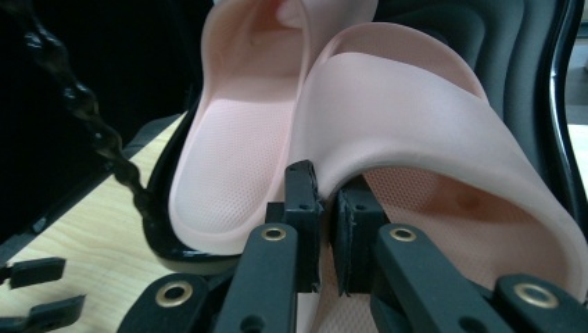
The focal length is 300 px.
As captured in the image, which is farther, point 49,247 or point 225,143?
point 49,247

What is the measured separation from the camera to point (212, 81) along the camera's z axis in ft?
0.726

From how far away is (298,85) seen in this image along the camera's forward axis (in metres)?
0.201

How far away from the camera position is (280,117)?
20.2 cm

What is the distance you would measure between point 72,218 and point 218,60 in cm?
34.3

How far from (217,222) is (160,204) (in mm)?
81

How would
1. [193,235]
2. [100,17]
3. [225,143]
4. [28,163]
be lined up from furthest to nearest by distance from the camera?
[100,17] > [28,163] > [225,143] > [193,235]

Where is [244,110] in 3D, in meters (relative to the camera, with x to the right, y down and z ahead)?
(-0.034, -0.039, 0.212)

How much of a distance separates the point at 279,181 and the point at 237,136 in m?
0.048

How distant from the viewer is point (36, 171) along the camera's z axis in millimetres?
950

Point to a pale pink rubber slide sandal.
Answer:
[422, 139]

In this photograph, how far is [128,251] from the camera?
347 millimetres

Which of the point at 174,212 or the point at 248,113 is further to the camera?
the point at 248,113

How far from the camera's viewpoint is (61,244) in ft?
1.221

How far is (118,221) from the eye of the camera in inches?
15.29

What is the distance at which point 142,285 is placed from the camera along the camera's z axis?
1.015 ft

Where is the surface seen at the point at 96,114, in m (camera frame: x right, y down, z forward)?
(-0.118, -0.031, 0.180)

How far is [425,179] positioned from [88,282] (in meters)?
0.354
